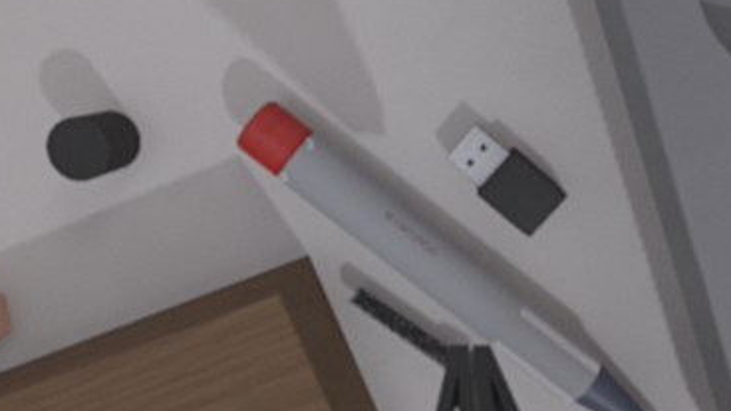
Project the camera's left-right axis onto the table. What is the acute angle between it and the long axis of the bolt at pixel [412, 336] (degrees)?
About 34 degrees
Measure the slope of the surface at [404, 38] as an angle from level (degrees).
About 0 degrees
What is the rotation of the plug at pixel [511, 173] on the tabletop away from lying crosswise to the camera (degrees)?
About 39 degrees
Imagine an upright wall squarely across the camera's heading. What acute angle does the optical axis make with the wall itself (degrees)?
About 16 degrees
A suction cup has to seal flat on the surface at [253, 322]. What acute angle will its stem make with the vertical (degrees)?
About 0 degrees
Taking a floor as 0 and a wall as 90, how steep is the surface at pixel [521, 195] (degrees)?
About 0 degrees
